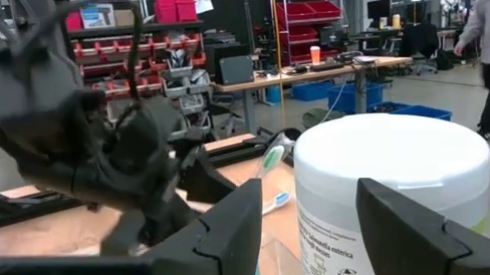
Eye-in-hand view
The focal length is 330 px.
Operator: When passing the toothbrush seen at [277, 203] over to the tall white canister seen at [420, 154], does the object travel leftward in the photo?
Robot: no
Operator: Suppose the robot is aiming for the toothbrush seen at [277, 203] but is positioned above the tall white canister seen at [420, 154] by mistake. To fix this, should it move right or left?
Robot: left
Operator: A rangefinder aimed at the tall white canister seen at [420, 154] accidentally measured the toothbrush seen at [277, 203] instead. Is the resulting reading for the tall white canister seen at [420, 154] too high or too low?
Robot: too high
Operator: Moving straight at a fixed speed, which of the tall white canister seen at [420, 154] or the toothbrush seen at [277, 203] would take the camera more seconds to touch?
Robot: the toothbrush
